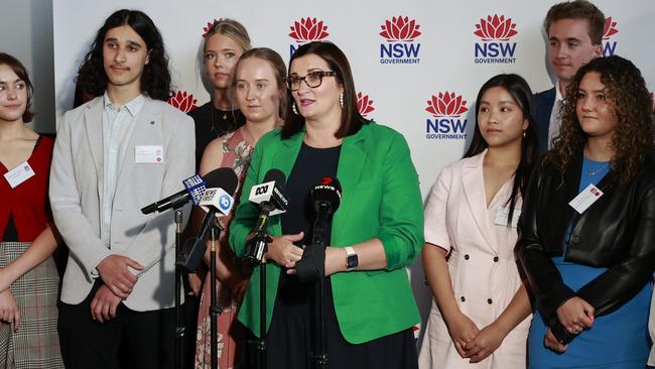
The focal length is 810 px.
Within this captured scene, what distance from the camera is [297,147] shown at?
296 centimetres

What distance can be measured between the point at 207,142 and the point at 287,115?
3.70 ft

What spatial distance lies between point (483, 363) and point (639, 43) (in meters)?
1.84

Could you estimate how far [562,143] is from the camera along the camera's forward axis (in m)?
3.31

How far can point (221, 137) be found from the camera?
3717mm

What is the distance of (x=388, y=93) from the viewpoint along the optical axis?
433cm

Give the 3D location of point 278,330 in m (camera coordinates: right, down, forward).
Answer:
(-0.17, 0.50, 2.82)

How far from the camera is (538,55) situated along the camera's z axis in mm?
4215

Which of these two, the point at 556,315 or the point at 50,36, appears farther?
the point at 50,36

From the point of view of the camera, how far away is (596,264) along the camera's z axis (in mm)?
3055

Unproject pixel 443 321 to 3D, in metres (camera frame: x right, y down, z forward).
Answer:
(0.51, 0.60, 3.54)

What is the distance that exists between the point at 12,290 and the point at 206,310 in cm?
90

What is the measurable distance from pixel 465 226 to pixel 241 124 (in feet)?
4.18

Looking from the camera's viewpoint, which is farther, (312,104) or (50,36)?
(50,36)

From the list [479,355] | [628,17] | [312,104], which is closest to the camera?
[312,104]

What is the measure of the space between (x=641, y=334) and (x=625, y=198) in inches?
20.4

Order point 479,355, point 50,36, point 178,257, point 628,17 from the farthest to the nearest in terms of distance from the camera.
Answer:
point 50,36 → point 628,17 → point 479,355 → point 178,257

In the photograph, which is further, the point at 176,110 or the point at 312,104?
the point at 176,110

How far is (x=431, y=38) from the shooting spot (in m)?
4.27

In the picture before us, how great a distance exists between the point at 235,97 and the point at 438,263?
1.19 m

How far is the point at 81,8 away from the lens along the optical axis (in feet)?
15.0

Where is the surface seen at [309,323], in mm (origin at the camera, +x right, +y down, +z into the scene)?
(-60, 472, 2768)

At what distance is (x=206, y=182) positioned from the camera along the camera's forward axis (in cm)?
252
